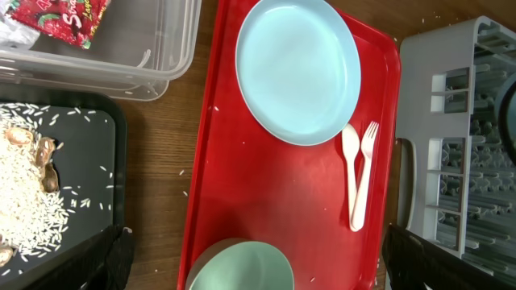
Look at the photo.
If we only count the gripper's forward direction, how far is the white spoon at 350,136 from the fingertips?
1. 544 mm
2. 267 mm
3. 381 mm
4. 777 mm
2. 267 mm

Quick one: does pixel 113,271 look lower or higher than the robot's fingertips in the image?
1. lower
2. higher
1. lower

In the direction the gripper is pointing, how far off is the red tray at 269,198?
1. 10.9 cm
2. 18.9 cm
2. 18.9 cm

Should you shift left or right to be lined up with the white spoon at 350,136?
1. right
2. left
1. right

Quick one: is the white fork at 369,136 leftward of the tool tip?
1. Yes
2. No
2. No

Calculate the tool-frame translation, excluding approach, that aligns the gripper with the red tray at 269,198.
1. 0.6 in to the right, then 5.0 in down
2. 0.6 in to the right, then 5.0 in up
1. 0.6 in to the right, then 5.0 in down

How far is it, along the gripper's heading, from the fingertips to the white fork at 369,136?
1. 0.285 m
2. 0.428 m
1. 0.285 m

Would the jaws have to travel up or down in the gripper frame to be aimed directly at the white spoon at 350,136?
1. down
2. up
1. down

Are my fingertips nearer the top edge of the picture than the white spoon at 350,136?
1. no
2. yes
1. no

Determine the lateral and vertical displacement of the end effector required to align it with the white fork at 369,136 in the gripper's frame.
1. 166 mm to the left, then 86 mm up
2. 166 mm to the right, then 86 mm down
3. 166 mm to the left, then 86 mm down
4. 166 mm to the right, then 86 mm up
2. 166 mm to the right, then 86 mm down

